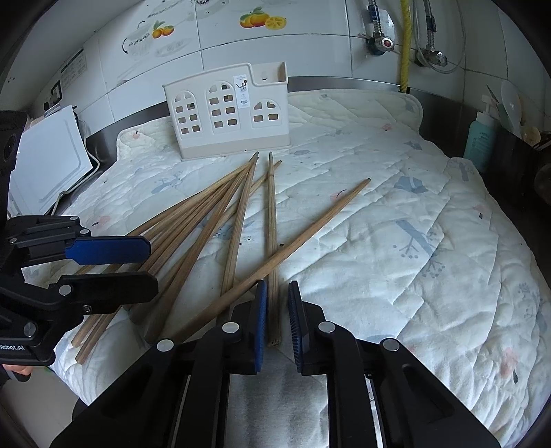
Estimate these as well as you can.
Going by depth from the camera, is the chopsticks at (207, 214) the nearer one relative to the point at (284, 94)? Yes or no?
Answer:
Yes.
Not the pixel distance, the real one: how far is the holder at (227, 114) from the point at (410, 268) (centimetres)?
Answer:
30 cm.
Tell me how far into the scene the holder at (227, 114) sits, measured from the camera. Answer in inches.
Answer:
11 in.
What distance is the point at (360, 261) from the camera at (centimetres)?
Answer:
14 cm.
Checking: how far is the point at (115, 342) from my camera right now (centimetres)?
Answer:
10 cm.
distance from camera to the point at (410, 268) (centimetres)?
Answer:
13 cm.
